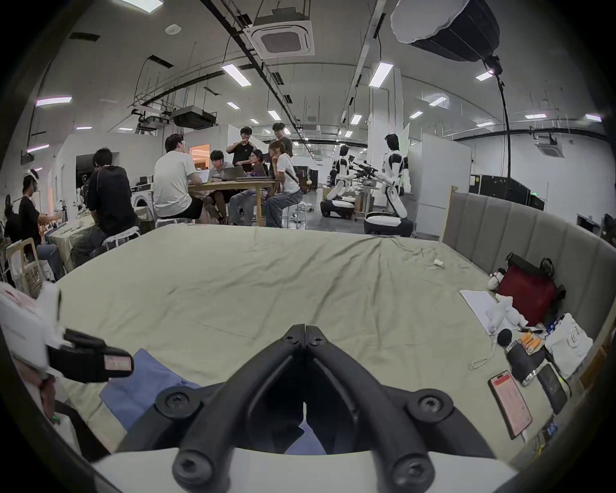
How far from the camera would you say the spot at pixel (378, 167) is?
1) 8.98 m
2) 5.15 m
2) 5.15 m
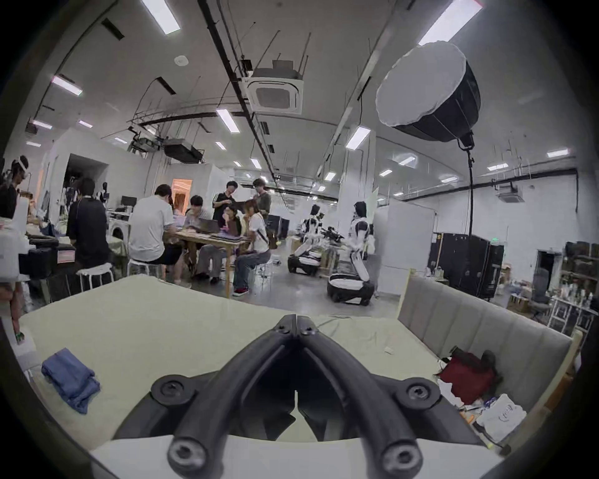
How far from the camera would you say the spot at pixel (192, 133) is?
1) 11.08 m
2) 5.81 m
2) 5.81 m
